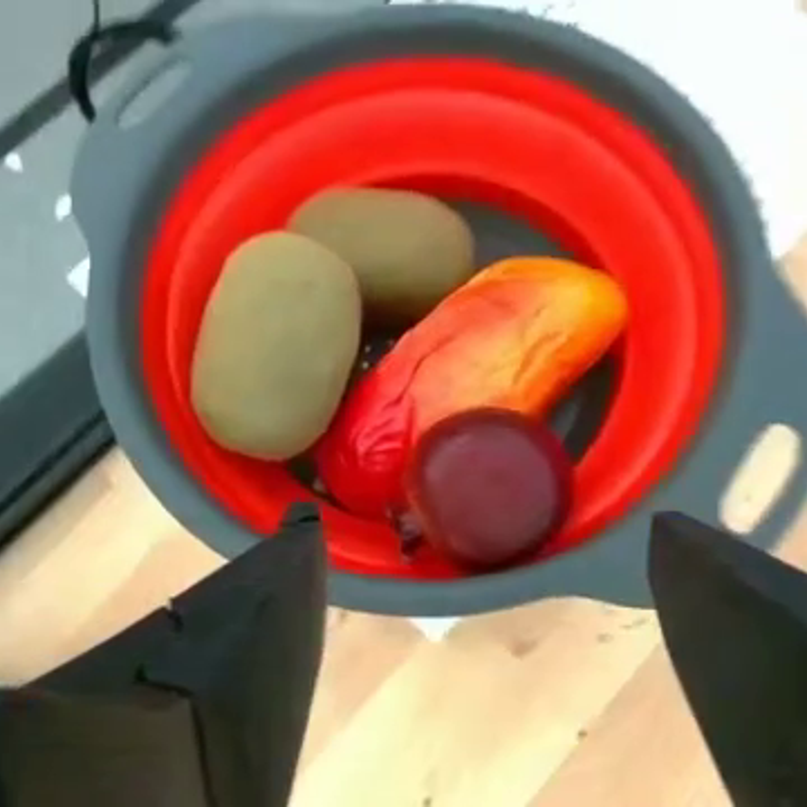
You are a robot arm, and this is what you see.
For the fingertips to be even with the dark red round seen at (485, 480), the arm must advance 0.072 m.
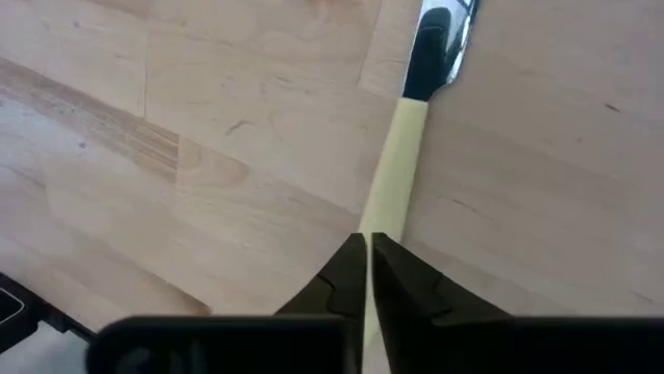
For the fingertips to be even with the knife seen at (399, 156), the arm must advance 0.019 m.
